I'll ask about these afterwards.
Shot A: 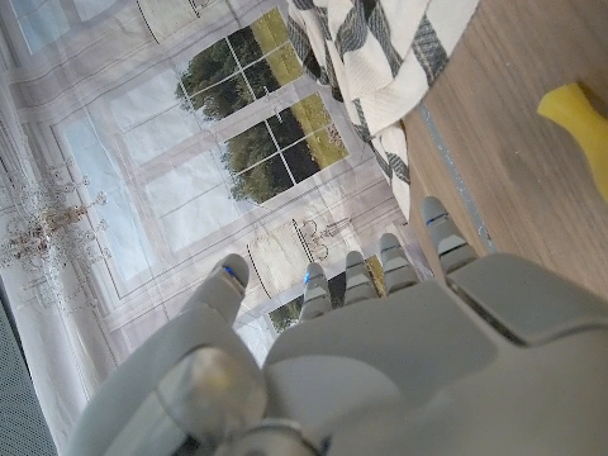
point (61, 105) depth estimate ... 0.663m.
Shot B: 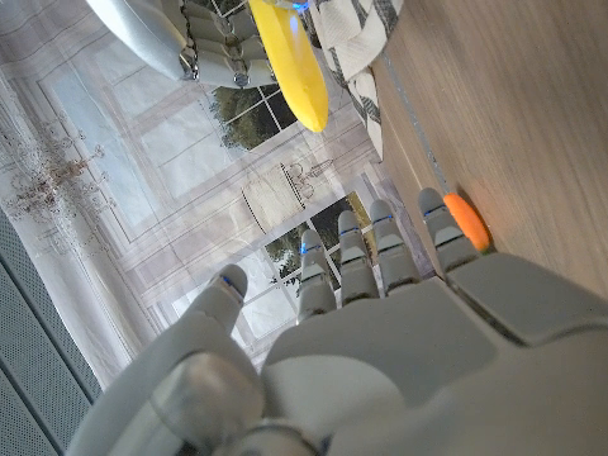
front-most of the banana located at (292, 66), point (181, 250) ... The banana located at (292, 66).
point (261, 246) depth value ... 0.654m.
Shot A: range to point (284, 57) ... 0.616m.
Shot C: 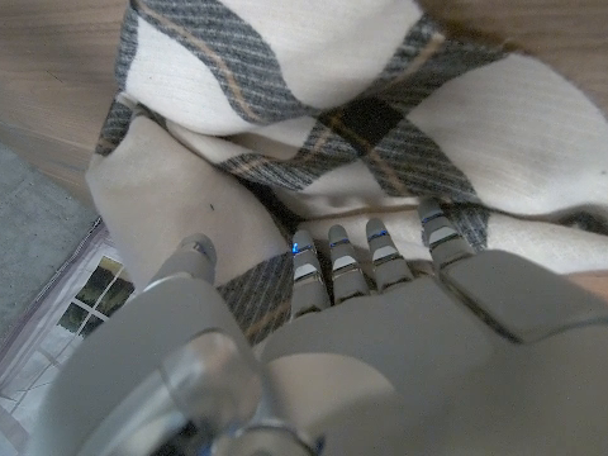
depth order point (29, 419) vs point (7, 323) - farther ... Point (7, 323).
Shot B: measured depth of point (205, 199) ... 0.659m.
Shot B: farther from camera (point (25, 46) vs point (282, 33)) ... Point (25, 46).
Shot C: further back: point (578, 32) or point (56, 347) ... Point (56, 347).
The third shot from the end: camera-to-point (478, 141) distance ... 0.220m.
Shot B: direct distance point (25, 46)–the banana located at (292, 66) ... 0.824m.
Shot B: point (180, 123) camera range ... 0.658m.
